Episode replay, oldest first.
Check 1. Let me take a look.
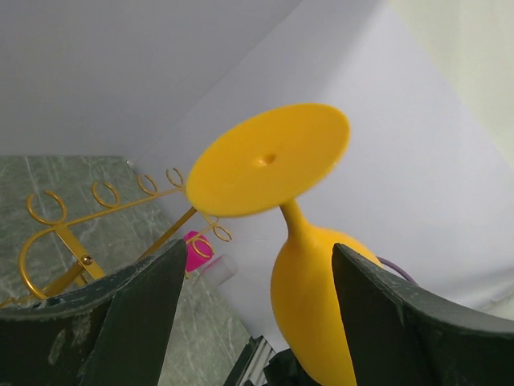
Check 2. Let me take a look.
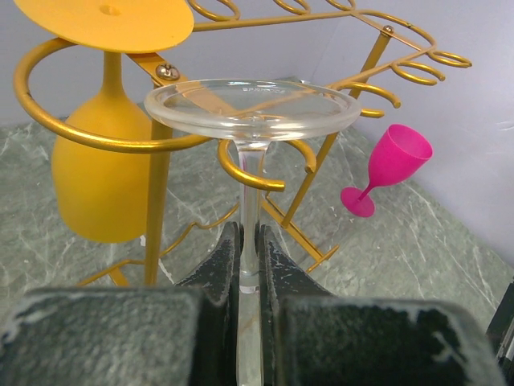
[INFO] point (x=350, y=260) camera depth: 528 mm.
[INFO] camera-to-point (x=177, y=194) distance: 509 mm.
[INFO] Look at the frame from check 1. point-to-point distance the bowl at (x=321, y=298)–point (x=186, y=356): 664 mm.
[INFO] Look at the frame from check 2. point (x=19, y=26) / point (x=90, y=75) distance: 118 mm.
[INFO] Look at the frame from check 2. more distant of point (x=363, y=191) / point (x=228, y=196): Point (x=363, y=191).
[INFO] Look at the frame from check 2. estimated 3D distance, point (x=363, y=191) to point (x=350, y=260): 179 mm.
